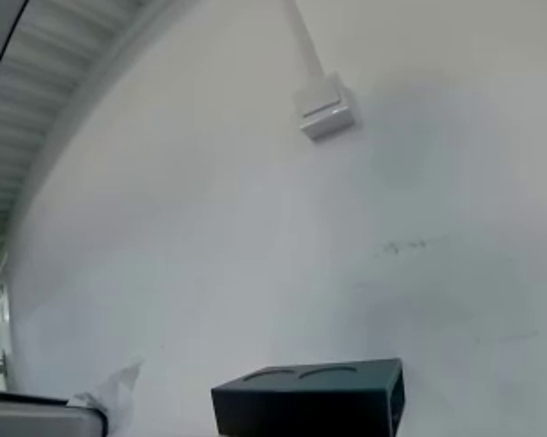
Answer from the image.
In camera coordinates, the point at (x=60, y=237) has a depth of 112 centimeters.
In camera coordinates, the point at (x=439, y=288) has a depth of 34 centimeters.
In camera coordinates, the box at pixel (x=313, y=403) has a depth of 24 centimeters.
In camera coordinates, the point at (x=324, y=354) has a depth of 39 centimeters.
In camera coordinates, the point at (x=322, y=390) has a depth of 24 centimeters.
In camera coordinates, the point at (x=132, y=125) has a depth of 89 centimeters.
